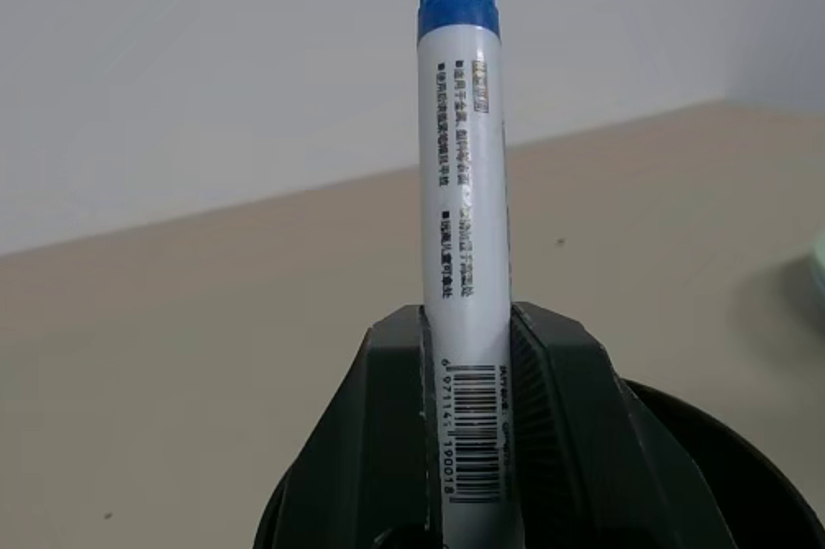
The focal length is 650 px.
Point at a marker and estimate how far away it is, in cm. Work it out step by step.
Pixel: (460, 43)
Edge pixels: (423, 271), (508, 267)
Apparent size = √((508 - 423)² + (271 - 267)²) = 85 px
Physical size ≈ 1.2 cm
Depth = focal length · physical size / apparent size = 650 · 1.2 / 85 = 9.2 cm
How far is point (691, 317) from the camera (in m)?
0.378
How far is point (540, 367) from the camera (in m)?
0.073
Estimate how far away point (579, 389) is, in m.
0.069
